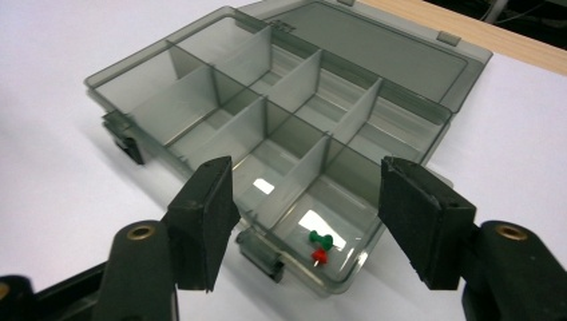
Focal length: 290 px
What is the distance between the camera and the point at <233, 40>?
It's roughly 25.6 cm from the lens.
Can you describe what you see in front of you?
A smoky, see-through compartment box sits on a white surface between two black gripper fingers, with a green and a red push pin in one of its sections.
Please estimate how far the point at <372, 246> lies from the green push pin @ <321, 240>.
Straight line: 3.8 cm.
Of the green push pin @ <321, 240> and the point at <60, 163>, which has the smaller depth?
Pretty sure it's the green push pin @ <321, 240>.
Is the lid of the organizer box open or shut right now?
Open
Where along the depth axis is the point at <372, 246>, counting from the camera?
It's about 12.9 cm away.
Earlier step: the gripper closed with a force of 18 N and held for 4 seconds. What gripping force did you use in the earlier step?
I used a gripping force of 18 N.
